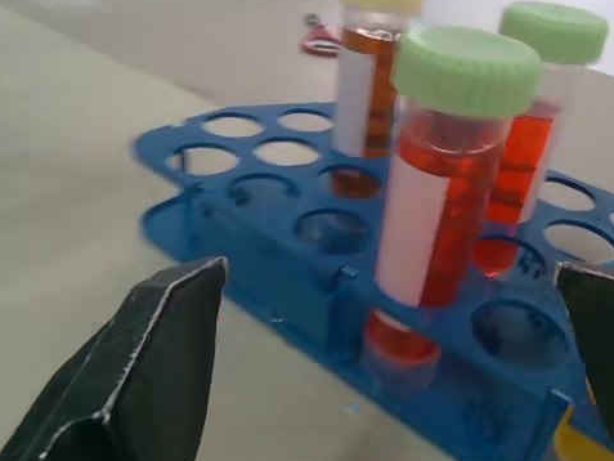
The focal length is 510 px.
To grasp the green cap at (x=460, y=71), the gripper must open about 3.4 centimeters.
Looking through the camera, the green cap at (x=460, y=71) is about 11.8 centimeters away.
